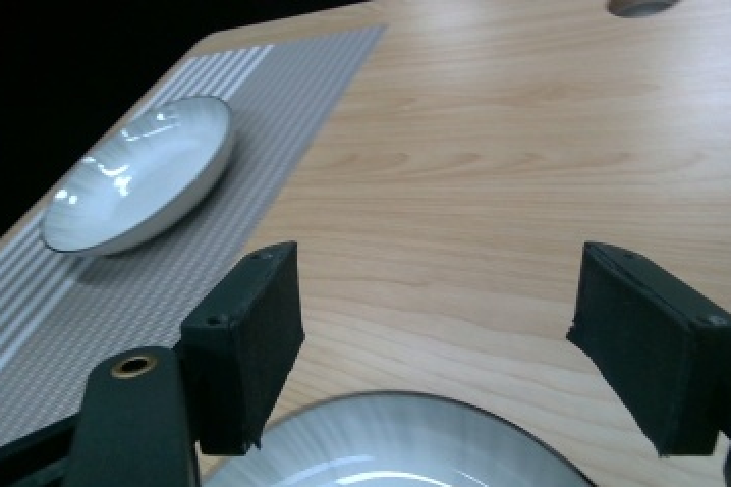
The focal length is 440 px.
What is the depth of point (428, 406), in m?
0.141
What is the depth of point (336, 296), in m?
0.247
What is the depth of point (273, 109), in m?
0.408
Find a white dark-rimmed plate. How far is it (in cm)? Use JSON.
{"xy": [141, 172], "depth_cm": 41.7}
